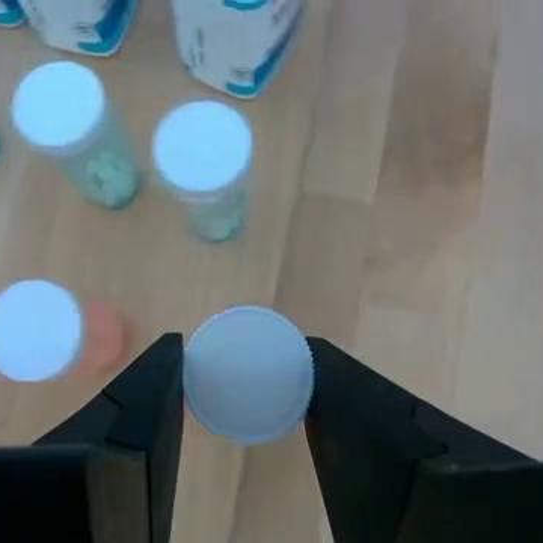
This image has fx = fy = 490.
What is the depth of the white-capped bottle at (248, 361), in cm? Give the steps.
Real span ≈ 2.6 cm
Edges: (248, 306), (248, 444)
Apparent span = 444 - 306 = 138 px
Distance = focal length * real span / apparent span = 490 * 2.6 / 138 = 9.2 cm
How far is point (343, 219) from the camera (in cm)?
23.2
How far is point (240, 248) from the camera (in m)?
0.187
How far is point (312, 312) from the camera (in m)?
0.225
